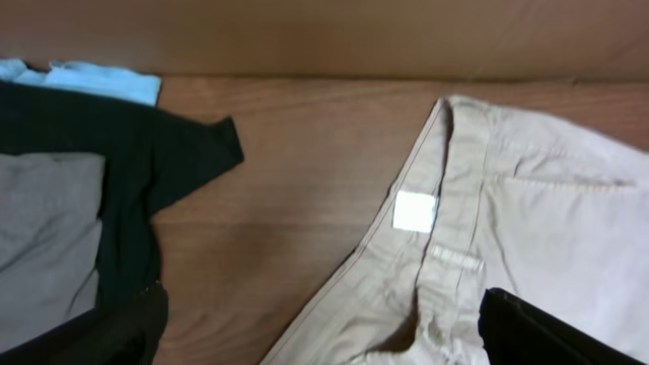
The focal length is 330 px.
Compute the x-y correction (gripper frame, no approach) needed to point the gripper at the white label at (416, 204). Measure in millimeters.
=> 96 millimetres right, then 102 millimetres down
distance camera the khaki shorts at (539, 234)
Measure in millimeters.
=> 346 millimetres
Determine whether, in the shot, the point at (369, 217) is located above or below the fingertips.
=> above
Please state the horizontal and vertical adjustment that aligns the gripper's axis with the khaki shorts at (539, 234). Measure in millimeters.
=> 227 millimetres right, then 129 millimetres down
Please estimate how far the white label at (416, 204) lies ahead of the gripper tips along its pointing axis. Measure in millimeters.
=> 235 millimetres
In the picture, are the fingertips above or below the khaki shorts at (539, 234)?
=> below
